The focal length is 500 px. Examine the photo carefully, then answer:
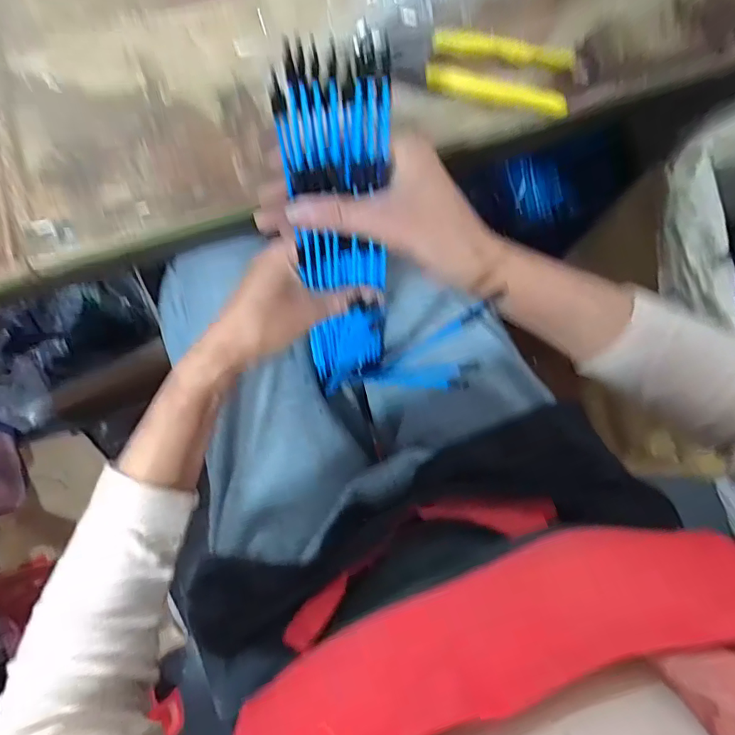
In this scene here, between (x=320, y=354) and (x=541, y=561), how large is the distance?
268mm

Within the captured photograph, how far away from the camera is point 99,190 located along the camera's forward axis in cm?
36.9

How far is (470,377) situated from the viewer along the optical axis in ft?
1.441

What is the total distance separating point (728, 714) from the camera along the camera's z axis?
155 mm

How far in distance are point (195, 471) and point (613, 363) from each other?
0.948ft

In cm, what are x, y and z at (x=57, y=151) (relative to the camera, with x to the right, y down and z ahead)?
(-23.3, -16.2, 37.2)

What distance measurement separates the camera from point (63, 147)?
1.223 ft

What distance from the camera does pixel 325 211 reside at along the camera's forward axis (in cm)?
29.0

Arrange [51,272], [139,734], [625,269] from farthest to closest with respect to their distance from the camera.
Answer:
[625,269] > [51,272] > [139,734]

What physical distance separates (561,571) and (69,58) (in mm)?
487

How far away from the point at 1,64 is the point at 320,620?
49.2cm

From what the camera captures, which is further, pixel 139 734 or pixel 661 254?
pixel 661 254

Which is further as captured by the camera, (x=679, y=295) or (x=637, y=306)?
(x=679, y=295)

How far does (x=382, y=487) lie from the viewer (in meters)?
0.443

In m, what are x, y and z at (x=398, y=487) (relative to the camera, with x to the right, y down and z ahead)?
(0.027, 0.106, 0.438)

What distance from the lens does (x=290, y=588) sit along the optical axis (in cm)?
39.3

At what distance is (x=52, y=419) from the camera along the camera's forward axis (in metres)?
0.862

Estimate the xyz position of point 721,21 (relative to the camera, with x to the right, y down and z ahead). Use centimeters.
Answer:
(27.8, -27.1, 38.9)

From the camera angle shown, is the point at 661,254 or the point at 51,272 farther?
the point at 661,254

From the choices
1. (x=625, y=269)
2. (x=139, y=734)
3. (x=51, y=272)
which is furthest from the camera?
(x=625, y=269)

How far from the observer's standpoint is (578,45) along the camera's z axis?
391mm

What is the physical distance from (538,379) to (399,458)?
151mm

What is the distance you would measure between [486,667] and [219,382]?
218 millimetres
